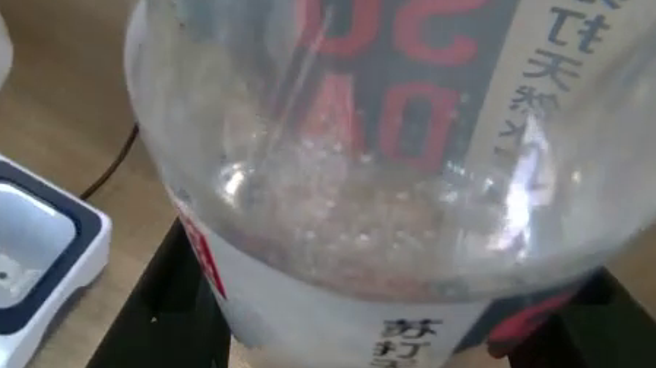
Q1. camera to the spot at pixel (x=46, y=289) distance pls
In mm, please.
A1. 280

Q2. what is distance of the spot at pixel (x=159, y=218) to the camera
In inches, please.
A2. 16

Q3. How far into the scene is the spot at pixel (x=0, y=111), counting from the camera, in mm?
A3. 400

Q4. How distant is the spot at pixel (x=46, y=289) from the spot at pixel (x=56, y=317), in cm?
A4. 4

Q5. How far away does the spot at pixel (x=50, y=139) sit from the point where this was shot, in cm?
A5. 41

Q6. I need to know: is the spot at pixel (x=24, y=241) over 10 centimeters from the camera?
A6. yep

